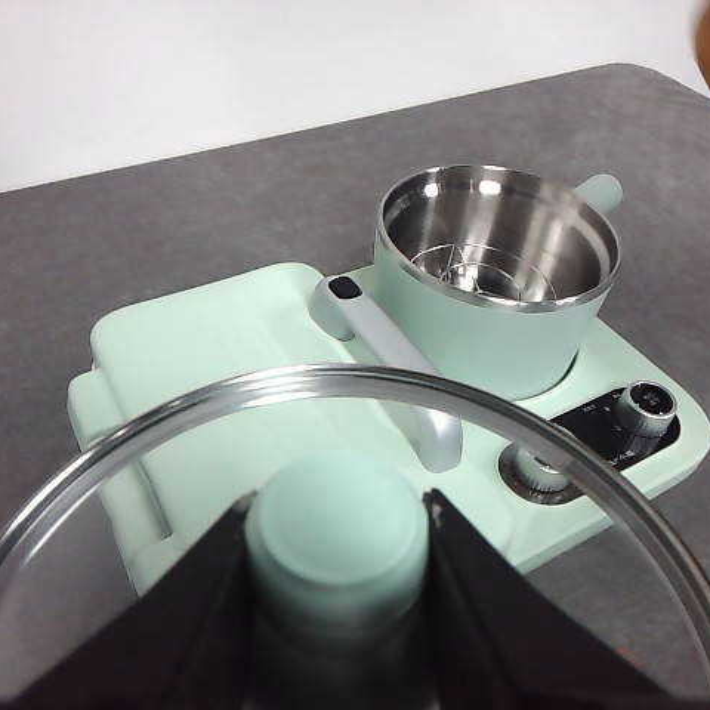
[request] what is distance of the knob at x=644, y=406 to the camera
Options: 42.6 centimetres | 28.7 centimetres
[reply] 42.6 centimetres
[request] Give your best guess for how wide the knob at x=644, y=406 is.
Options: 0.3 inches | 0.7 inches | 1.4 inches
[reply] 1.4 inches
